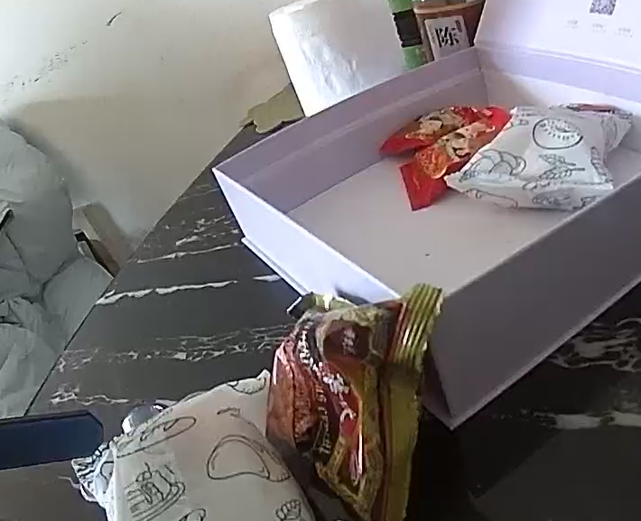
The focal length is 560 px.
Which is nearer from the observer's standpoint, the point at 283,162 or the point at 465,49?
the point at 283,162

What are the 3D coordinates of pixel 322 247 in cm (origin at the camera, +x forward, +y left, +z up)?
(22.7, -0.1, 0.5)

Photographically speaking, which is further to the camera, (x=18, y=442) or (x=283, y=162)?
(x=283, y=162)

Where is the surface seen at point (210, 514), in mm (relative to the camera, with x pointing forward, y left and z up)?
(158, 36, -76)

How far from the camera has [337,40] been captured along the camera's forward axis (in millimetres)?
378

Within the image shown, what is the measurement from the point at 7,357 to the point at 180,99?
1.410 ft

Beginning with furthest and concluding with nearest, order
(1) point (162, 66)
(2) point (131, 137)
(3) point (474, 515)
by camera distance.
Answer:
(2) point (131, 137) > (1) point (162, 66) > (3) point (474, 515)

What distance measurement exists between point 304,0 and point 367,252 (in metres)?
0.224

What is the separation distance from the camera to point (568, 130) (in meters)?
0.263

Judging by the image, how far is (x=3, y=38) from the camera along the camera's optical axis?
2.569 ft

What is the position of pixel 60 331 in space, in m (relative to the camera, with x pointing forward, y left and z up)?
(0.839, 0.430, -0.092)

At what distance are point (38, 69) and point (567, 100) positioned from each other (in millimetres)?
808

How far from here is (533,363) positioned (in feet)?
0.689

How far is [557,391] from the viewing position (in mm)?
198

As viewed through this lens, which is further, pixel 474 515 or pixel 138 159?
pixel 138 159

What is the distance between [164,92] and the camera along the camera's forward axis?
0.770 m

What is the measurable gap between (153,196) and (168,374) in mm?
656

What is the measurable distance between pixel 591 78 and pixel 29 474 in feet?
1.390

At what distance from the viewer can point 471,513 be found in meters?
0.170

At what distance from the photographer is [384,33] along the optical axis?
383mm

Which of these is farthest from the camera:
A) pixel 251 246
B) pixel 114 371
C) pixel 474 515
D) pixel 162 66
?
pixel 162 66

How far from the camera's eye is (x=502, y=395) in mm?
206

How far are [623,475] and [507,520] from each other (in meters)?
0.044
